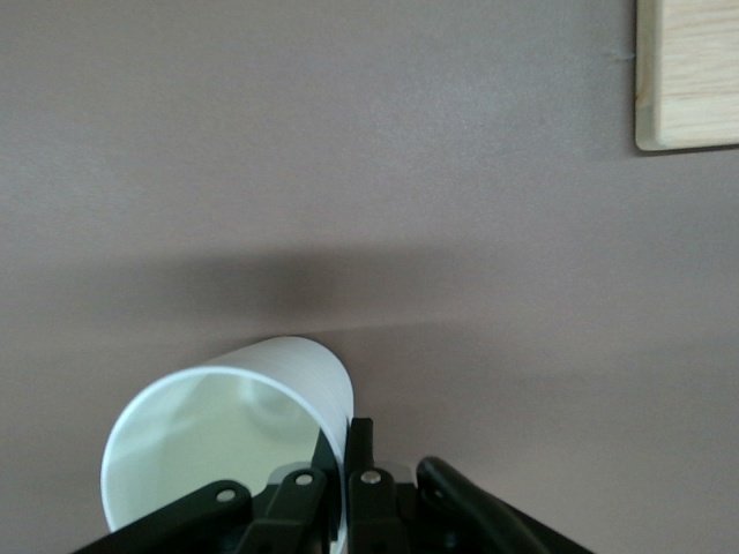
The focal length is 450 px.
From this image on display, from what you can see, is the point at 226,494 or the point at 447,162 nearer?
the point at 226,494

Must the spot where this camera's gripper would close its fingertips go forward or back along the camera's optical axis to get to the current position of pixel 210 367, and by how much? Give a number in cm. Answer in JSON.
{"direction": "back", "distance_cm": 3.1}

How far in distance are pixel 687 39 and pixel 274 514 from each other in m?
0.21

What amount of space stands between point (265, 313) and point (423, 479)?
0.363ft

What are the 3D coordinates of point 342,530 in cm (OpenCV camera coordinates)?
(-0.8, 6.9, 12.3)

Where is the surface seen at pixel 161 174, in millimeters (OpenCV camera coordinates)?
(-91, -45, 191)

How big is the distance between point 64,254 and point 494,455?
216 millimetres

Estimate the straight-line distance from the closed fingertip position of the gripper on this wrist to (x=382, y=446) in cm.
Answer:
5.1

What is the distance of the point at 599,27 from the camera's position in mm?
176

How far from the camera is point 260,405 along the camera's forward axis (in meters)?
0.20

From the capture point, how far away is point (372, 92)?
0.18 metres

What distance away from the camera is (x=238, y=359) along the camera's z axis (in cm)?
14.6

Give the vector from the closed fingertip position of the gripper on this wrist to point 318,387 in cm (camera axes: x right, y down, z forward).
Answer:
(-0.7, -2.4, -1.5)

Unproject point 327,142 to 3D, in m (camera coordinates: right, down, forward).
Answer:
(-0.019, -0.057, 0.187)

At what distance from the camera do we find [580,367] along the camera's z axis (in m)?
0.20

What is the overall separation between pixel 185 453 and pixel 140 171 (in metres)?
0.12

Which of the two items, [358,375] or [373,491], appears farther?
[358,375]

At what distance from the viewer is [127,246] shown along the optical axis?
0.645 ft

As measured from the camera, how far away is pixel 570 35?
0.580ft

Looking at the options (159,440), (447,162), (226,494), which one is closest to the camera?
(226,494)

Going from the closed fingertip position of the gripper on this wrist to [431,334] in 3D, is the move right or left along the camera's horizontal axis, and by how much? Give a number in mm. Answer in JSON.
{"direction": "right", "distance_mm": 37}

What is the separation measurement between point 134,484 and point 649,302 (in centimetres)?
21.1

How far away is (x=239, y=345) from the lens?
0.20 metres

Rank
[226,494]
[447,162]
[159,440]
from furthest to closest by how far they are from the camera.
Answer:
1. [447,162]
2. [159,440]
3. [226,494]

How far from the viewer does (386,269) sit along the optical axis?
7.67 inches

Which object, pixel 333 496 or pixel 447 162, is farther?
pixel 447 162

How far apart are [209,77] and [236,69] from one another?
0.038 feet
